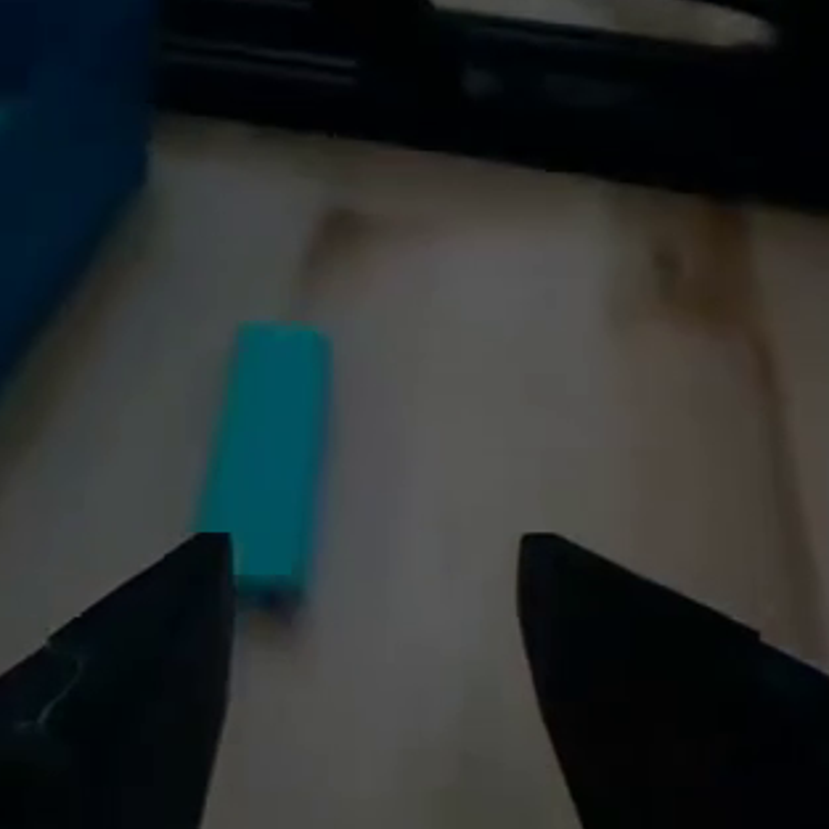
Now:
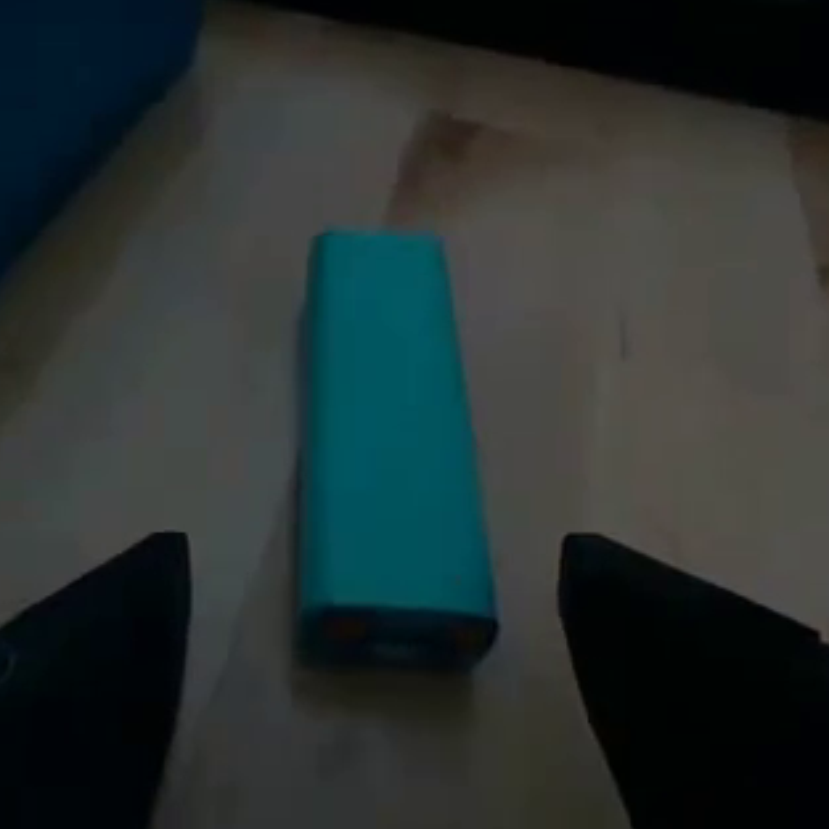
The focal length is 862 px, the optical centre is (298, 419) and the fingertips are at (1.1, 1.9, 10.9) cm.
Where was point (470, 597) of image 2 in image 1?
[299, 571]
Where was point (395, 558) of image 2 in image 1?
[258, 548]
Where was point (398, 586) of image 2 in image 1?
[256, 566]
